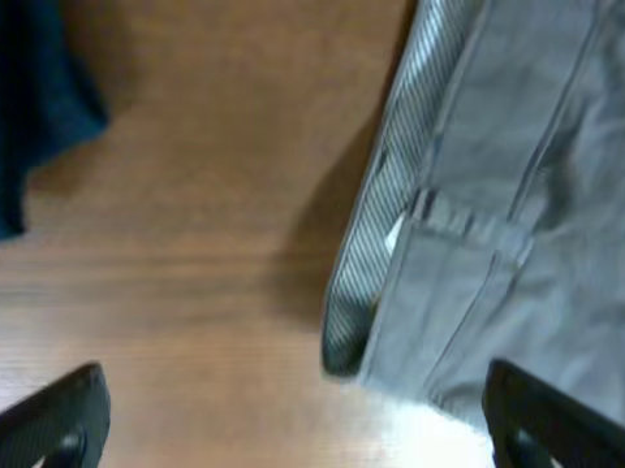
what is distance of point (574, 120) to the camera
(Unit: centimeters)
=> Close to 13 cm.
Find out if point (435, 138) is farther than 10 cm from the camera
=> Yes
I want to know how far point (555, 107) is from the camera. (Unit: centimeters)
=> Maybe 13 cm.
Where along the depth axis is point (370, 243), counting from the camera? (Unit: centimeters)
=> The camera is 14 cm from point (370, 243).
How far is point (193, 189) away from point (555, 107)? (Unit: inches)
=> Looks like 5 in.
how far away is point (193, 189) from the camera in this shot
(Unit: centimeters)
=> That's 14 cm.
